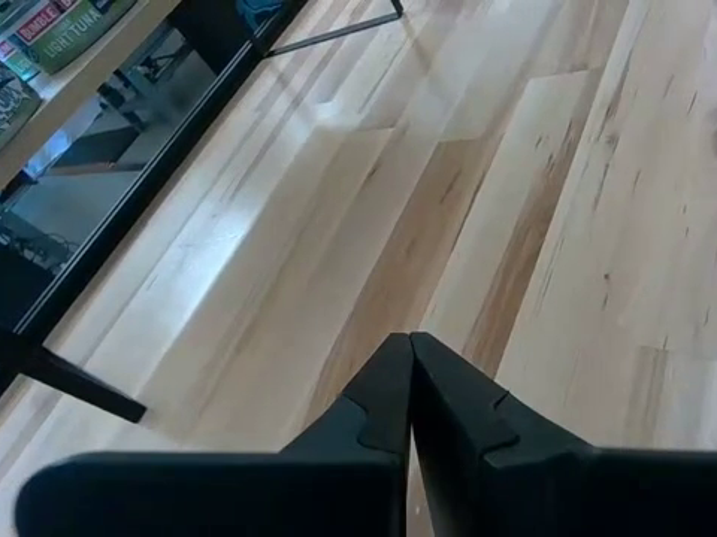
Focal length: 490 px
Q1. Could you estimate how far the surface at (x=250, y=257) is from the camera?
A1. About 13.5 inches.

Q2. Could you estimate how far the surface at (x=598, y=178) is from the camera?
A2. About 8.8 inches.

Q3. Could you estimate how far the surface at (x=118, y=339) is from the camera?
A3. About 14.6 inches.

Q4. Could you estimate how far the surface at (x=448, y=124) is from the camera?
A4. About 12.2 inches.

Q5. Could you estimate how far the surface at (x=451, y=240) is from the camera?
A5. About 9.8 inches.

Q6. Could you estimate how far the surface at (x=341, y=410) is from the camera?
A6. About 2.7 inches.

